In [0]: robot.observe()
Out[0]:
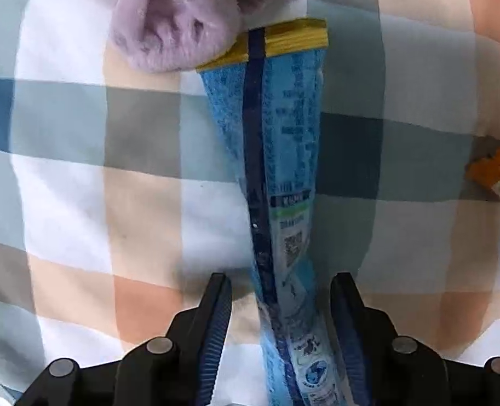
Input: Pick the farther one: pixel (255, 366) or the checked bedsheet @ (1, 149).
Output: Pixel (255, 366).
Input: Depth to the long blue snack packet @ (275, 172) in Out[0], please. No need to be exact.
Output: 10 cm.
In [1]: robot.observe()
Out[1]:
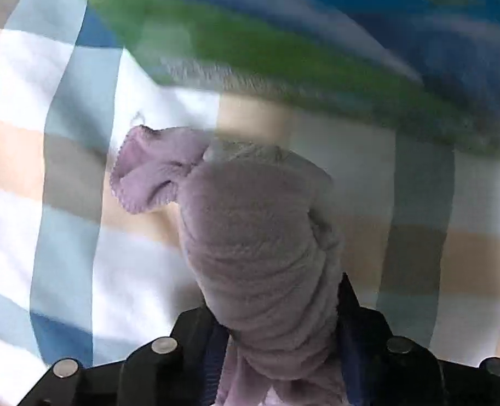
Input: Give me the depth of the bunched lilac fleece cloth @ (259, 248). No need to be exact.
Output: 8 cm.
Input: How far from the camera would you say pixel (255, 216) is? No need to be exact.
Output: 8 cm.
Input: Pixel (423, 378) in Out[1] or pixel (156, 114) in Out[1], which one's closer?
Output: Pixel (423, 378) in Out[1].
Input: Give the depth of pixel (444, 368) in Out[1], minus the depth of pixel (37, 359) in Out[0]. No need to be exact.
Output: -6 cm.
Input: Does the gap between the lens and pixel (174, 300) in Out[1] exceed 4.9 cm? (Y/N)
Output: Y.
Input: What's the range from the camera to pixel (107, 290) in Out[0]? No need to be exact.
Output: 12 cm.
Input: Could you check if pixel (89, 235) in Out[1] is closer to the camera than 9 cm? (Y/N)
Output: N.
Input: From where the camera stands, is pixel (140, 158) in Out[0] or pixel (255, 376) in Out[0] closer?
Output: Pixel (140, 158) in Out[0].
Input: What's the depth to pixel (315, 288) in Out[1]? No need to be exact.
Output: 9 cm.
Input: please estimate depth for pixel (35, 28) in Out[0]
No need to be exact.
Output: 9 cm.
